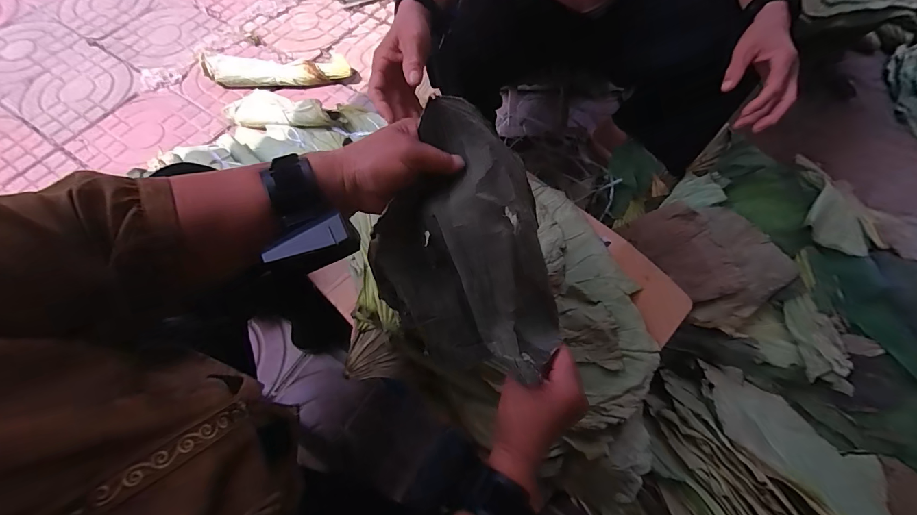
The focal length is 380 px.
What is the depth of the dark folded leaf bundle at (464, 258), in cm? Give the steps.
Edge pixels: (456, 96), (515, 380)
Physical span ~ 25.7 cm
Apparent span = sqrt((515 - 456)**2 + (380 - 96)**2) = 290 px
Depth = focal length * physical span / apparent span = 380 * 25.7 / 290 = 33.7 cm
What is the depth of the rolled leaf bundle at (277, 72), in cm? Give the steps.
Edge pixels: (204, 70), (353, 70)
Physical span ~ 42.7 cm
Apparent span = 353 - 204 = 149 px
Depth = focal length * physical span / apparent span = 380 * 42.7 / 149 = 108.9 cm
